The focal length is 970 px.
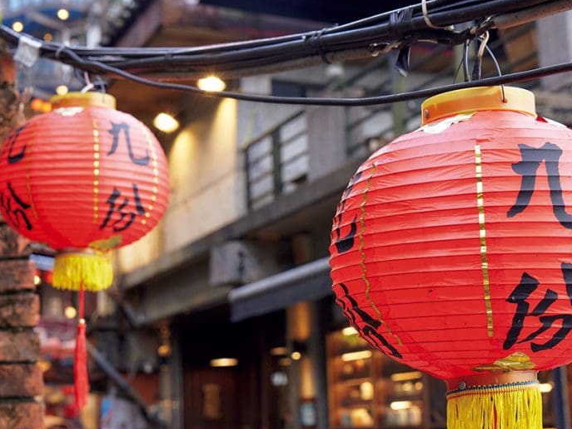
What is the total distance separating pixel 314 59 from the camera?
4006 millimetres

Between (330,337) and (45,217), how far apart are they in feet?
34.7

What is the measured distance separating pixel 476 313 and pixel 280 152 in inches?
497

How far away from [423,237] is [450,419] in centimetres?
61

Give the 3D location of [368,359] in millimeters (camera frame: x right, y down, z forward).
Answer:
(1142, 2010, 13522)

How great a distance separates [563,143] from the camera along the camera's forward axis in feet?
9.96

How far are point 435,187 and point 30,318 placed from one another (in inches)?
82.6

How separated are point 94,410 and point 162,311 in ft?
69.4

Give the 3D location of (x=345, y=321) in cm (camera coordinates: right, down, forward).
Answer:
(83, 147, 1344)

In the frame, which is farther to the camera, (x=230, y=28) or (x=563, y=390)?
(x=230, y=28)

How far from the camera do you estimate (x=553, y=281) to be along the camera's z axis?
2.89 metres

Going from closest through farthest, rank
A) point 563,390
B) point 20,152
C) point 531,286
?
point 531,286, point 20,152, point 563,390

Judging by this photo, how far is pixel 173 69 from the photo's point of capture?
438cm

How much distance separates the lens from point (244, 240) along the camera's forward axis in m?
15.3

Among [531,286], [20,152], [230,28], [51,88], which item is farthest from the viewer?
[51,88]

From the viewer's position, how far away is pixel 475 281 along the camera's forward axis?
2.90 meters

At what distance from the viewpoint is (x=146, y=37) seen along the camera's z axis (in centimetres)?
1624

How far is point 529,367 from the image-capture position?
3.13 meters

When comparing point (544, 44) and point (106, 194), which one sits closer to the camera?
point (106, 194)

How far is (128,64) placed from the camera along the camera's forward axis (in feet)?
14.5

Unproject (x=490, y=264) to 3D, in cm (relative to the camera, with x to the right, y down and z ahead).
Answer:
(60, 15, 289)

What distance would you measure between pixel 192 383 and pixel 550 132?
710 inches

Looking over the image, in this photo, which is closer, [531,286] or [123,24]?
[531,286]
